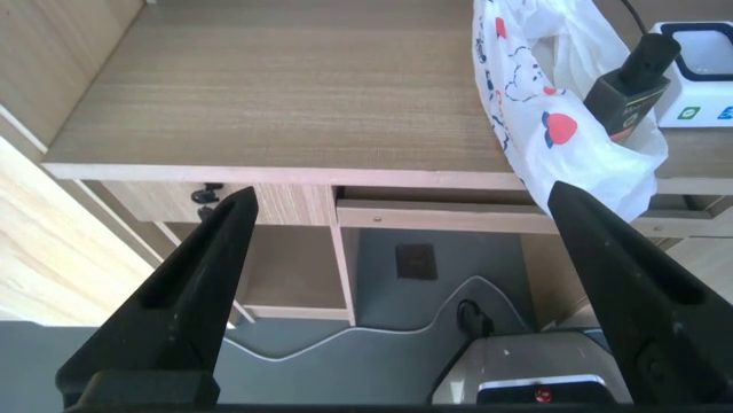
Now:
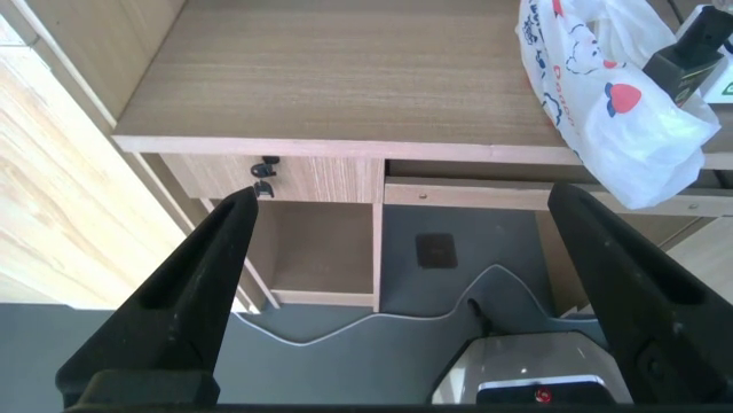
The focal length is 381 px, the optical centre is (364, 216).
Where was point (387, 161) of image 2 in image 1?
[335, 186]
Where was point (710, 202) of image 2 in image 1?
[675, 224]
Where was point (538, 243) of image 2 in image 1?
[520, 254]
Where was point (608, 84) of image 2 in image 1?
[545, 113]
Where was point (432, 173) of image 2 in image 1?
[386, 196]
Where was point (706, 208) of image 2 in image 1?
[671, 229]
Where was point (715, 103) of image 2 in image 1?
[670, 127]
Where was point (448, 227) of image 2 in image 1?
[428, 238]
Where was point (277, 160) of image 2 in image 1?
[220, 186]
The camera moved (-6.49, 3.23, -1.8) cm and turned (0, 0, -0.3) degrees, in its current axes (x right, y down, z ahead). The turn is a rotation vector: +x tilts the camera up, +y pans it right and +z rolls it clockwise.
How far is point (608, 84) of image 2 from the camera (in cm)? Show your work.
Match in image 1: (545, 113)
Lens distortion: small
Corrected for the turn = (545, 113) rotated by (0, 0, 0.3) degrees = (546, 114)
Shift in x = 546 - 608 = -62 px
Pixels from centre = 546 - 364 = 182 px
Depth = (focal length * move right - pixels from centre * move ahead) / shift = (381 * (-6.49) - 182 * (-1.8)) / (-62) = (-2472.69 - (-327.6)) / (-62) = -2145.09 / (-62) = 34.6 cm
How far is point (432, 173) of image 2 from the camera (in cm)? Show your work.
Match in image 1: (386, 196)
Lens distortion: small
Corrected for the turn = (386, 196) rotated by (0, 0, 0.3) degrees = (386, 196)
Shift in x = 386 - 432 = -46 px
Pixels from centre = 386 - 364 = 22 px
Depth = (focal length * move right - pixels from centre * move ahead) / shift = (381 * (-6.49) - 22 * (-1.8)) / (-46) = (-2472.69 - (-39.6)) / (-46) = -2433.09 / (-46) = 52.9 cm
